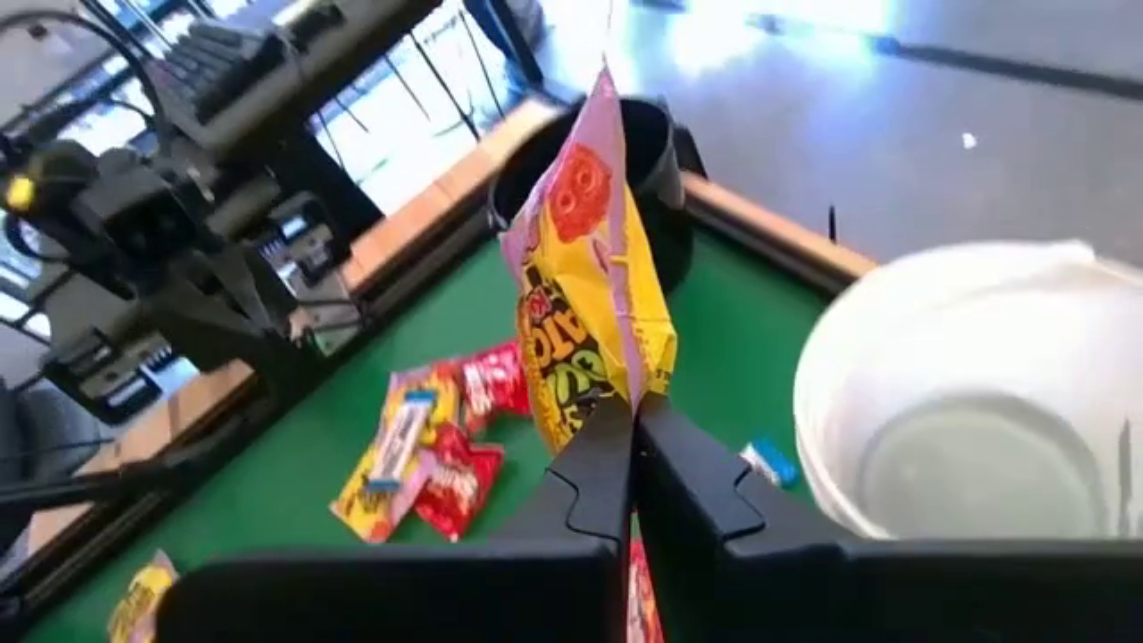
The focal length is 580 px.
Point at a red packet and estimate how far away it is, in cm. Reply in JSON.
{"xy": [454, 493], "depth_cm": 42.5}
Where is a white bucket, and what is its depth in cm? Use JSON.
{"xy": [970, 377], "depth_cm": 31.2}
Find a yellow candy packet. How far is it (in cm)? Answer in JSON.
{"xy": [593, 318], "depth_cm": 10.7}
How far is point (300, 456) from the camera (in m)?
0.535
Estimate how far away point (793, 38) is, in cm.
208.8
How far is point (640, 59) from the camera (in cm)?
245.1
